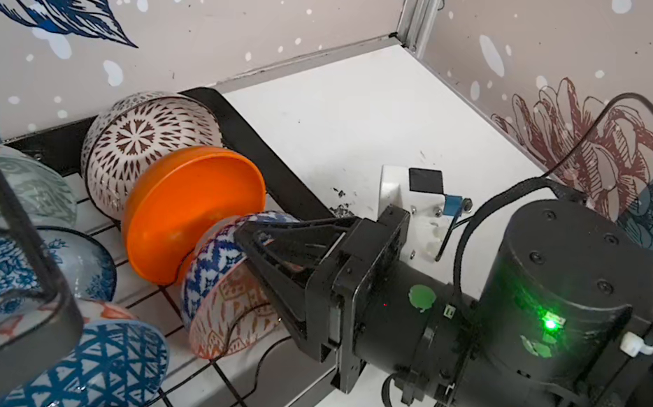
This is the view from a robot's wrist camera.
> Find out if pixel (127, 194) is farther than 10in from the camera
Yes
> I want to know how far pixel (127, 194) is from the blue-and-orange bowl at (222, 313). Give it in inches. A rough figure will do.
The distance is about 5in.
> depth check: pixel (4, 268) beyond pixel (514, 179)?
No
